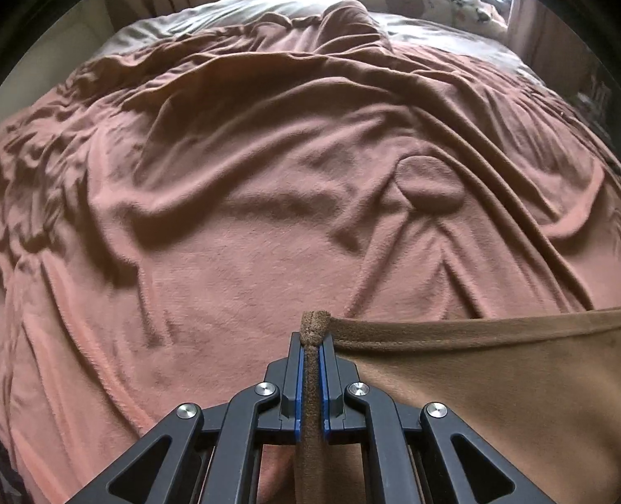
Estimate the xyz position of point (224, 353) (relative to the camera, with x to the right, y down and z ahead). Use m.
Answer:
(-0.044, 0.052, 0.117)

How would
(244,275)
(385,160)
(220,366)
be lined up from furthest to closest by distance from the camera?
(385,160) → (244,275) → (220,366)

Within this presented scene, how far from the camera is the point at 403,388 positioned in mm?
104

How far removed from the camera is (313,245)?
14.8cm

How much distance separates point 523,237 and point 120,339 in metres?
0.28

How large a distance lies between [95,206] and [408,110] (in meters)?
0.28

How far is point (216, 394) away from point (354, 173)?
15.8 cm

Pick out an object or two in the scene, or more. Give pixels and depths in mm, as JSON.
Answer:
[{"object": "pink blanket", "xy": [244, 255], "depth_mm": 146}]

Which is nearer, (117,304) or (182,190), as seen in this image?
(117,304)

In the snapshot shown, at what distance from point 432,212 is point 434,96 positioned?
123 mm

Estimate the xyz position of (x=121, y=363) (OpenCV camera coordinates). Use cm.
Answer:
(-11.4, 6.4, 10.9)

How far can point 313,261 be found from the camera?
14.2cm

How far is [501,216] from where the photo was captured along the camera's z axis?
14.5 centimetres

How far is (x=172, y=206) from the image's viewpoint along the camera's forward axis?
0.507 feet

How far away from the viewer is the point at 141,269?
0.14 m

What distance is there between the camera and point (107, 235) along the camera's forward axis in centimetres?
14.2

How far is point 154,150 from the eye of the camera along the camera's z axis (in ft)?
0.60

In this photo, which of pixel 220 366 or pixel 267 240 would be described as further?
pixel 267 240
